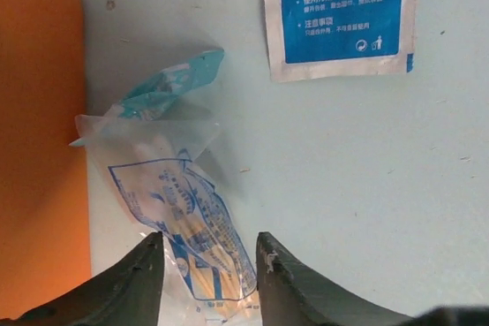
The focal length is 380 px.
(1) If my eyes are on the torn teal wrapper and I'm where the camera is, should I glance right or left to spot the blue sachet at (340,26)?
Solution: right
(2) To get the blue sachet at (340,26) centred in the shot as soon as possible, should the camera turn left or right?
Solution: right
